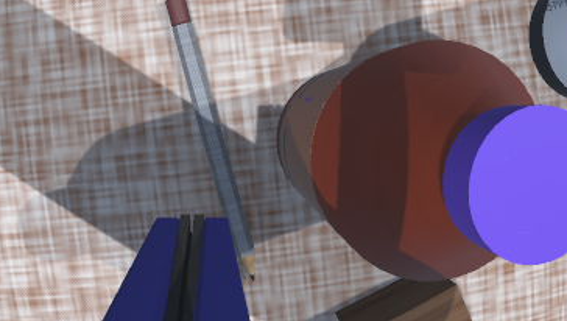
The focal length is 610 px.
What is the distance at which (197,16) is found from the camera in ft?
0.883

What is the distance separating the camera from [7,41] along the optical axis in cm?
26.1

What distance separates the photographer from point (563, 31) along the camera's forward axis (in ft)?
0.832

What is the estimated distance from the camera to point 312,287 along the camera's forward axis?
286 mm

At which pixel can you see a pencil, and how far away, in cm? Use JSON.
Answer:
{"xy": [211, 131], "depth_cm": 26.6}

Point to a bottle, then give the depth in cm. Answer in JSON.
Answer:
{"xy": [402, 147], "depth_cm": 13.4}
